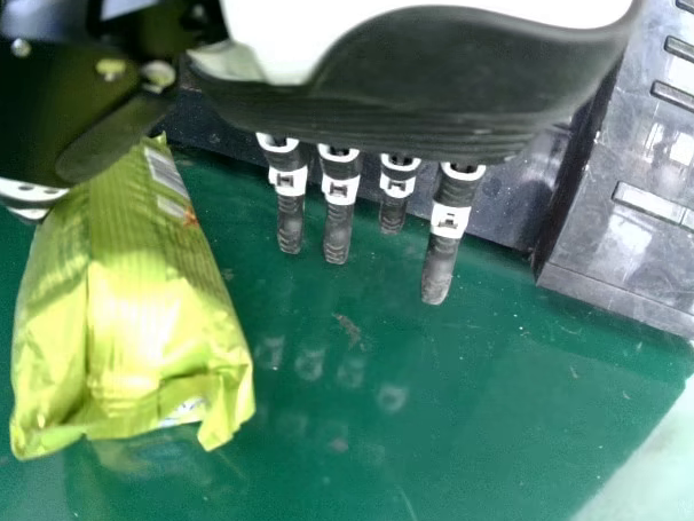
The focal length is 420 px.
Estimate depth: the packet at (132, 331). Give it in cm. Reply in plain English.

From where the picture was taken, the packet at (132, 331) is about 8.1cm away.

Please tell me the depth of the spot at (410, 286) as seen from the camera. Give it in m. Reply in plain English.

The depth of the spot at (410, 286) is 0.182m.

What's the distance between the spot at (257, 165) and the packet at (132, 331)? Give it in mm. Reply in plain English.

The distance separating the spot at (257, 165) and the packet at (132, 331) is roughly 180mm.

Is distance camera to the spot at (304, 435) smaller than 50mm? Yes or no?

no

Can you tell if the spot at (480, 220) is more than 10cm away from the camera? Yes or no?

yes

